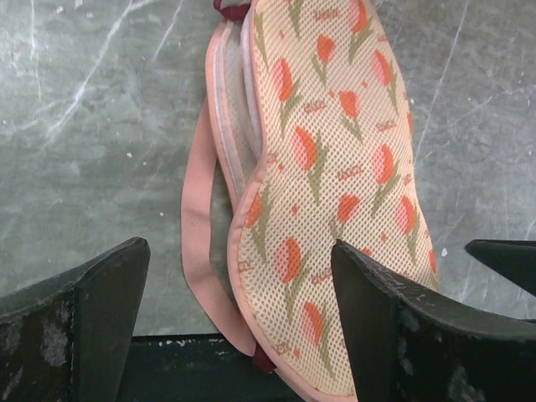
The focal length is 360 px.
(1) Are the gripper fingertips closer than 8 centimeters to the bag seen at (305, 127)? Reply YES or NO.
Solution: NO
